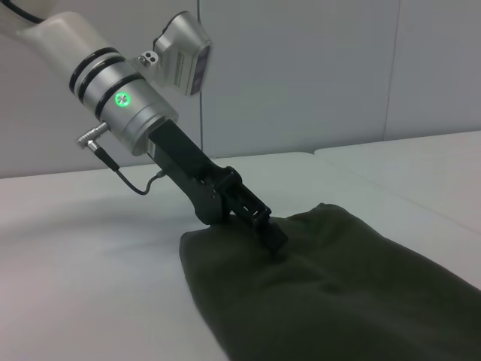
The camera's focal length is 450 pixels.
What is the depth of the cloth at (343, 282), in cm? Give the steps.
Real span ≈ 24.5 cm
Edge pixels: (188, 282), (466, 282)
Apparent span = 466 - 188 = 278 px
Depth = focal length · real span / apparent span = 450 · 24.5 / 278 = 39.7 cm
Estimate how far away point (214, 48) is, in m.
0.760
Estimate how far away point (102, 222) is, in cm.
55.3
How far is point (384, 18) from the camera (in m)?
0.856
